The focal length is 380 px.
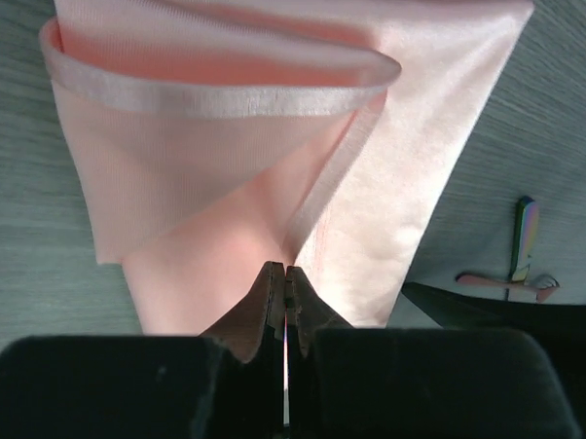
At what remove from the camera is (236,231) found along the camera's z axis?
0.16 m

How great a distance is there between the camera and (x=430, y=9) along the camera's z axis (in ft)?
0.43

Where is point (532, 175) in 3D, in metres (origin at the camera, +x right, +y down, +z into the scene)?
(0.158, -0.029, 0.249)

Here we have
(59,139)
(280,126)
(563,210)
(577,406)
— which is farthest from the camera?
(563,210)

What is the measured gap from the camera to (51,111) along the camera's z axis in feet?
0.35

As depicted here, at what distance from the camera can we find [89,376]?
0.03m

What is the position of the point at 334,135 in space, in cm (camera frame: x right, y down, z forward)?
(1.6, -3.3, 15.0)

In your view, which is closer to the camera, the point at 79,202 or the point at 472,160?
the point at 79,202

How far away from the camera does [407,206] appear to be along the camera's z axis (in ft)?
0.64

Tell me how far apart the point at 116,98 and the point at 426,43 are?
107mm

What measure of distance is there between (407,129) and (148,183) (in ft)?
0.35

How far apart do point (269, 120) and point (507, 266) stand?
0.30 metres

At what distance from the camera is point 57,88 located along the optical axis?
10.1cm

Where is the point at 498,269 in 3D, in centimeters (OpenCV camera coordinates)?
(18.2, 4.4, 33.5)

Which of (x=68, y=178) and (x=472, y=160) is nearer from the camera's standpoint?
(x=68, y=178)

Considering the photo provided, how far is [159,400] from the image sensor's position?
3.0 centimetres

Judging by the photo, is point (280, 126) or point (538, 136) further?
point (538, 136)

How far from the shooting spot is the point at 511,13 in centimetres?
14.0

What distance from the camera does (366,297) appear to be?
0.23m

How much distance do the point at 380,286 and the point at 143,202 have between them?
0.505ft

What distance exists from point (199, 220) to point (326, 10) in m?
0.09

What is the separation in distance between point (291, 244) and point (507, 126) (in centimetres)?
13.2

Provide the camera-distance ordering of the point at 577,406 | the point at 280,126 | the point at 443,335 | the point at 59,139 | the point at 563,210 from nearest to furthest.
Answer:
1. the point at 443,335
2. the point at 59,139
3. the point at 280,126
4. the point at 577,406
5. the point at 563,210
